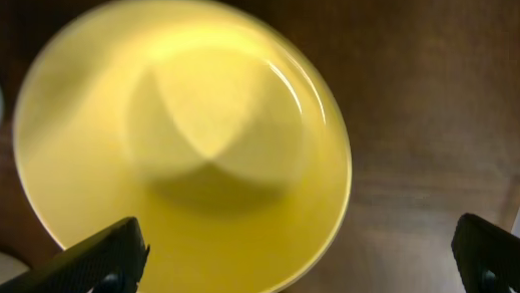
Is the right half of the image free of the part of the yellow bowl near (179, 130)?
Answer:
yes
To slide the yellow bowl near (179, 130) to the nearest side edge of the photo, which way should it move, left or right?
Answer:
left
